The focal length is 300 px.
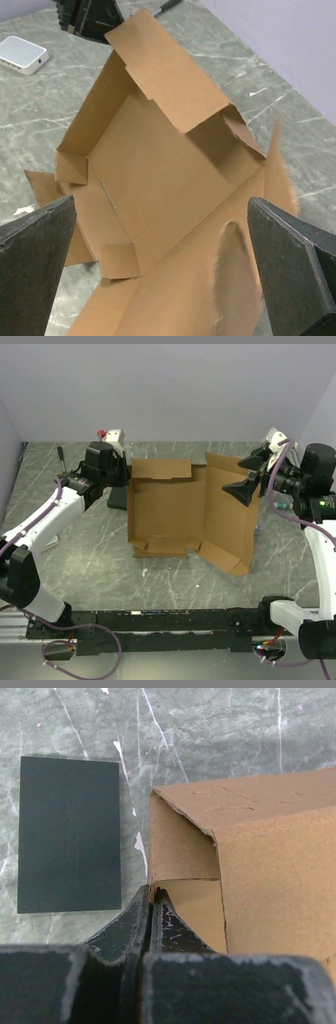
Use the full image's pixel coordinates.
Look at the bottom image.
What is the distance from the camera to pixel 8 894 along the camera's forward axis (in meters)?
0.309

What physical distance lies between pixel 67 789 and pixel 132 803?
75 millimetres

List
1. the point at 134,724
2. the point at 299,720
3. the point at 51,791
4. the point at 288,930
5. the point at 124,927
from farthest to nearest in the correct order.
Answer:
the point at 299,720 → the point at 134,724 → the point at 51,791 → the point at 288,930 → the point at 124,927

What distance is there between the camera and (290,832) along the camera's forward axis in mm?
108

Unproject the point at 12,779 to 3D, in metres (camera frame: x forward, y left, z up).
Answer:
(0.324, 0.168, 0.083)

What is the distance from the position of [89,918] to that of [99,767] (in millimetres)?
163

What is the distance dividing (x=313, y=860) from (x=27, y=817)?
273 mm

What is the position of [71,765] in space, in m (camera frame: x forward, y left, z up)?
(0.317, 0.101, 0.095)

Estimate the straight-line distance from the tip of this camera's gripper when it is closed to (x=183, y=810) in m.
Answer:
0.047

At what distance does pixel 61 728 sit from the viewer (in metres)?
0.344

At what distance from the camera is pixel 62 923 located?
1.044ft

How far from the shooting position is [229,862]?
103 mm

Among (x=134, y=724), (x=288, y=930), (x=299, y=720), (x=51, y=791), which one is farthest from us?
(x=299, y=720)

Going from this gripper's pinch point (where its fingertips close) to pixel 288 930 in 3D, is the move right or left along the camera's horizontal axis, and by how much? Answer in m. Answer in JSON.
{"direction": "right", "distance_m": 0.052}

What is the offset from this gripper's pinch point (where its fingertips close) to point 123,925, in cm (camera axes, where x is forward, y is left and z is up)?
(-5.6, 0.8, -0.3)

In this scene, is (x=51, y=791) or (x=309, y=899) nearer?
(x=309, y=899)

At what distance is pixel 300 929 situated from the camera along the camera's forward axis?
0.116 metres

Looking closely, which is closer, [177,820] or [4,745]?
[177,820]

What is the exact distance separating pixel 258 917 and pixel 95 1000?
80mm

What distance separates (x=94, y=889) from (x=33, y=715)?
0.686 ft

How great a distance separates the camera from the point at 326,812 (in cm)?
11.4

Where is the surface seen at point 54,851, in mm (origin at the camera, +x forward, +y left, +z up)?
(302, 114, 5)

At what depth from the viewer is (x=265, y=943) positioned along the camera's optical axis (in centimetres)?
11.2

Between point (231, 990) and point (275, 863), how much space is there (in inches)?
3.32

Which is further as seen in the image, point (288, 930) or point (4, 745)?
point (4, 745)

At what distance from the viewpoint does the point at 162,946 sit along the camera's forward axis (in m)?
0.078

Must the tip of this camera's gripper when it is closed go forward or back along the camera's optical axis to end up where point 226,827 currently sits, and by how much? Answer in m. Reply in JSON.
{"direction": "back", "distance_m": 0.045}
